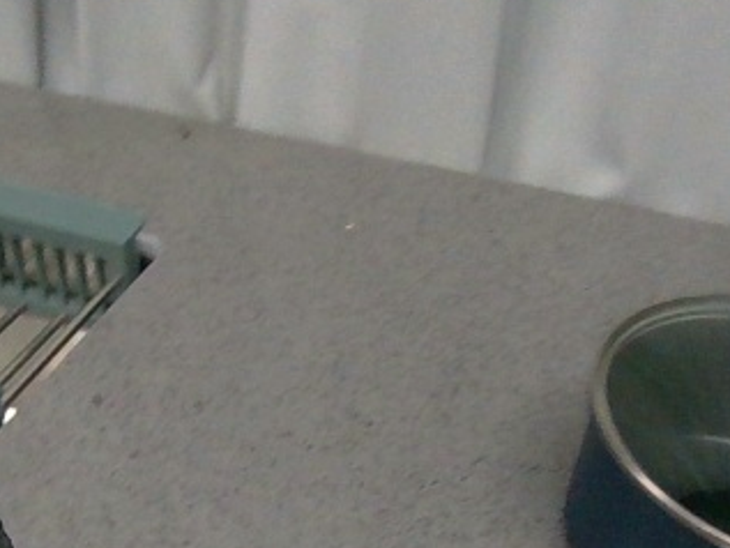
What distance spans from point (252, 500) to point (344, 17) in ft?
1.300

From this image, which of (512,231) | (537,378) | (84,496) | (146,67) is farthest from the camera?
(146,67)

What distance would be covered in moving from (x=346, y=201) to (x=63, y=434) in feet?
0.955

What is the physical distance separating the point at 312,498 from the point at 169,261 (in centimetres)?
22.9

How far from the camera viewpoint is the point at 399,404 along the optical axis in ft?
1.606

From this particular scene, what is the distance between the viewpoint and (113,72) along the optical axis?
77.6 cm

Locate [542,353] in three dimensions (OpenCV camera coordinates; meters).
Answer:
(0.102, 0.047, 0.537)

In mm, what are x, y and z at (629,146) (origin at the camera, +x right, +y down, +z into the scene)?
(185, -88, 673)

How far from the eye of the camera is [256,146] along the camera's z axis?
0.736m

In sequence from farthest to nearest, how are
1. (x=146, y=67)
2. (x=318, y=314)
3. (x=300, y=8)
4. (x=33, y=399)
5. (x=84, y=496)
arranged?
1. (x=146, y=67)
2. (x=300, y=8)
3. (x=318, y=314)
4. (x=33, y=399)
5. (x=84, y=496)

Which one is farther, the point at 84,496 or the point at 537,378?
the point at 537,378

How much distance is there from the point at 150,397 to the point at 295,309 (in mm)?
114

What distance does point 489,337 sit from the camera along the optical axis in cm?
54.9

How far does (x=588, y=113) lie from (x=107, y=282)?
35.9cm

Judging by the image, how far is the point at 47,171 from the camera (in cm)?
69.1

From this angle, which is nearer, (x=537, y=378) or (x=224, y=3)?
(x=537, y=378)

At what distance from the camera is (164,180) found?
26.94 inches

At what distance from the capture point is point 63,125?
0.755 metres

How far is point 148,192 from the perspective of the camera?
0.671 metres

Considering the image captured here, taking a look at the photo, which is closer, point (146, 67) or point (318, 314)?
point (318, 314)

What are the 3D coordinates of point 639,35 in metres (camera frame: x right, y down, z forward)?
(0.178, -0.154, 0.635)

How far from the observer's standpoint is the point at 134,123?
2.495 ft

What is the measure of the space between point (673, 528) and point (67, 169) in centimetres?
52.7
